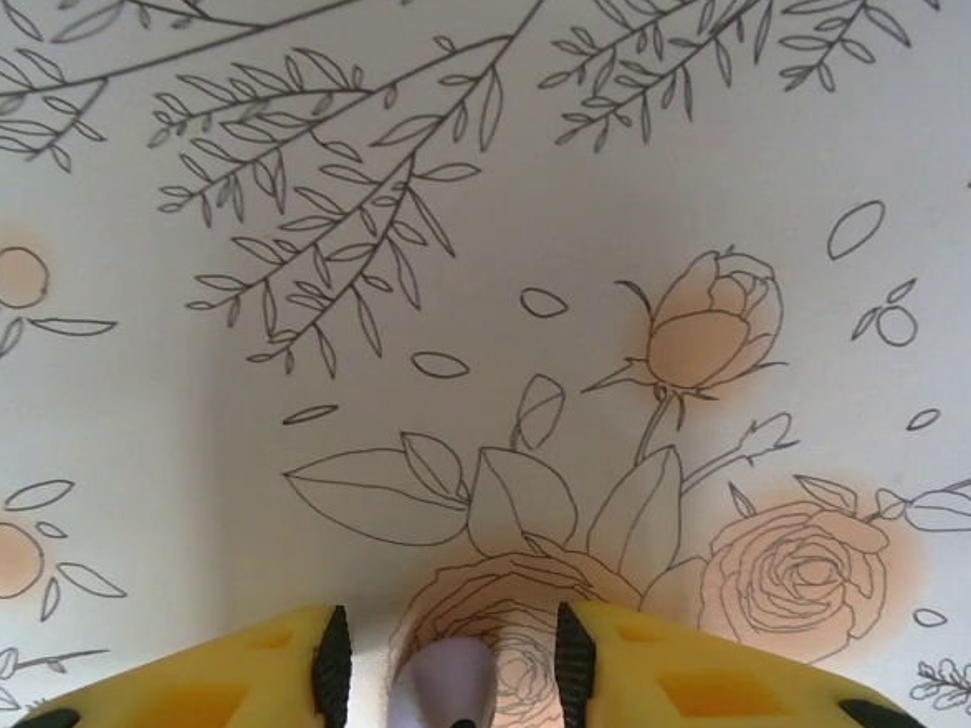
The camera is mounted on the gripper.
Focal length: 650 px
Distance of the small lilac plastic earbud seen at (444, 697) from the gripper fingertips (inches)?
0.3 inches
